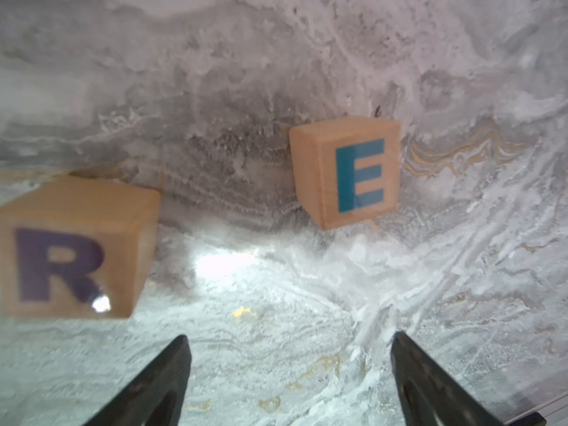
point x=498, y=24 depth (from camera) ... 9.8cm
front-most of point x=333, y=22, point x=553, y=24 ... Point x=333, y=22
depth difference (point x=264, y=240 farther than point x=65, y=89) ... 3.5cm
depth at point x=312, y=167 ... 7.3cm
lens-to-point x=126, y=147 distance ... 8.2cm
